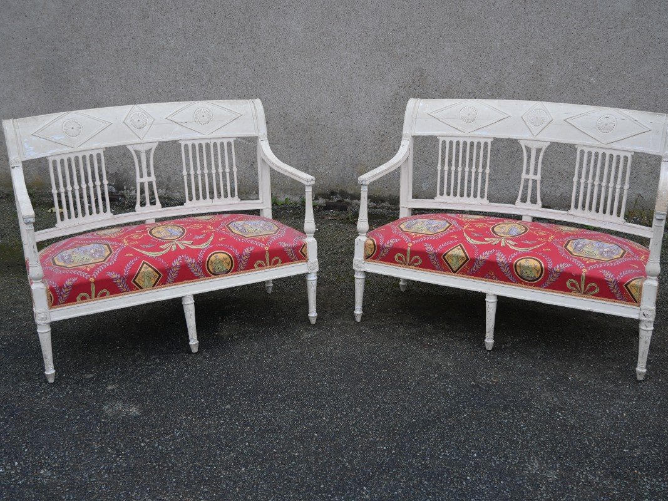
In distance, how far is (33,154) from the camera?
338cm

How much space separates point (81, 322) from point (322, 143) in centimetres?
239

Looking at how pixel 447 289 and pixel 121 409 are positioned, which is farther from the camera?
pixel 447 289

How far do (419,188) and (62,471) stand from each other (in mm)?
3494

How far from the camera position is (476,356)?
134 inches

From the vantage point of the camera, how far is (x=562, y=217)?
3.73 metres

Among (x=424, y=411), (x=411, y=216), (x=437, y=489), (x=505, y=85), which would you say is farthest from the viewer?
(x=505, y=85)

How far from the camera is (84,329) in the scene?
370 centimetres

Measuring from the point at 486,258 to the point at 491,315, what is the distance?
31 centimetres

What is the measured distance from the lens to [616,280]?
3.02m

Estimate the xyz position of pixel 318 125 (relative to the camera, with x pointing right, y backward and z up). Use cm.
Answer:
(-12, -533, 97)

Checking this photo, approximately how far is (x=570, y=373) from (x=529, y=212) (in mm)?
963

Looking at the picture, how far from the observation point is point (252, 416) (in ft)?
9.54

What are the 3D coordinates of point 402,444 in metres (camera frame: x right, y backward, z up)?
(0.27, -2.72, -0.77)

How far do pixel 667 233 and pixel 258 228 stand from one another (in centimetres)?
312

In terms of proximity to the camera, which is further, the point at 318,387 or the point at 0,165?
the point at 0,165

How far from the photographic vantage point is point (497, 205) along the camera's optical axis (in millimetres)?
3865

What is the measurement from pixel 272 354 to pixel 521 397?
1.20 m

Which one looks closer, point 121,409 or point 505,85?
point 121,409

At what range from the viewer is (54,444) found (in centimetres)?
274

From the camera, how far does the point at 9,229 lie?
204 inches

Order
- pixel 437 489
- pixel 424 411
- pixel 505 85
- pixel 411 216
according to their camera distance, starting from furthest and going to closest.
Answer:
pixel 505 85 → pixel 411 216 → pixel 424 411 → pixel 437 489

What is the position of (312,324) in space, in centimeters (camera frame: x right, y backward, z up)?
(-12, -373, -40)
